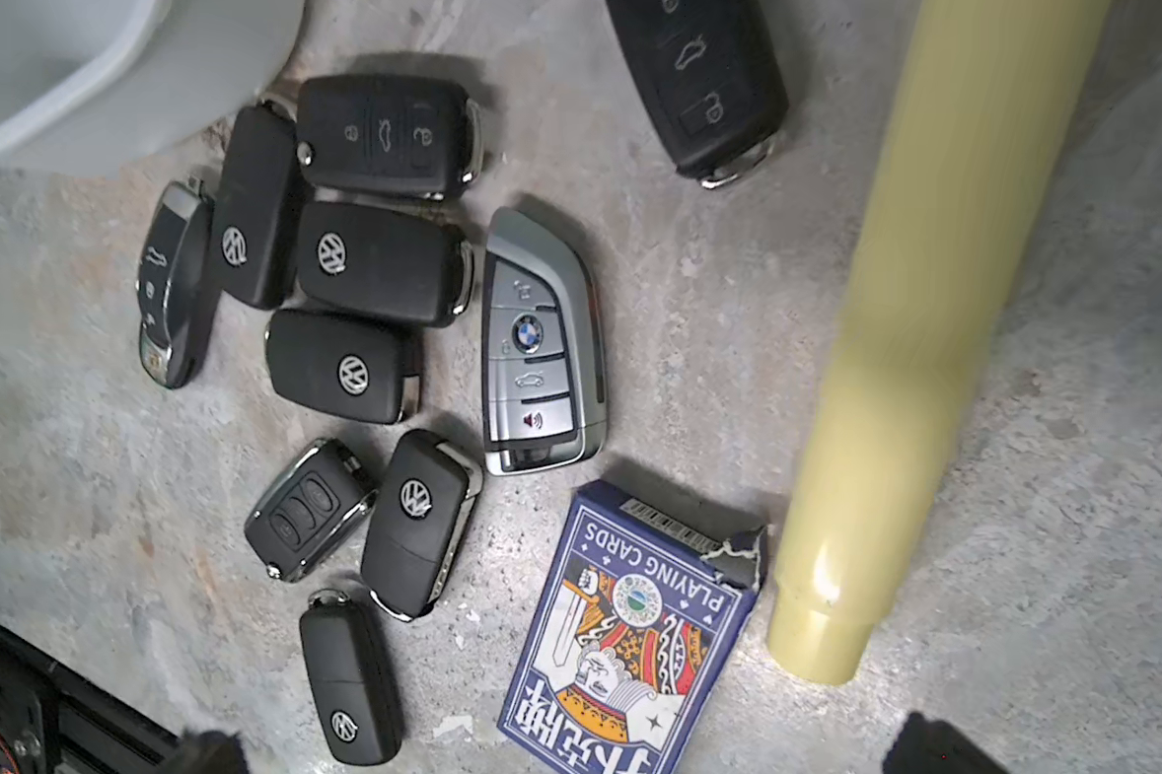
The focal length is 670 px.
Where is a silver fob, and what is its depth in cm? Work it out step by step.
Location: (544, 363)
Opposite edges: (485, 341), (602, 340)
Span in pixels = sqrt((602 - 485)^2 + (341 - 340)^2) = 117 px
Physical span: about 3.9 cm
Depth = focal length * physical span / span in pixels = 670 * 3.9 / 117 = 22.3 cm
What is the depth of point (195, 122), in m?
0.24
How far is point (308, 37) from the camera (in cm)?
23.6
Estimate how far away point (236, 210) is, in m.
0.24
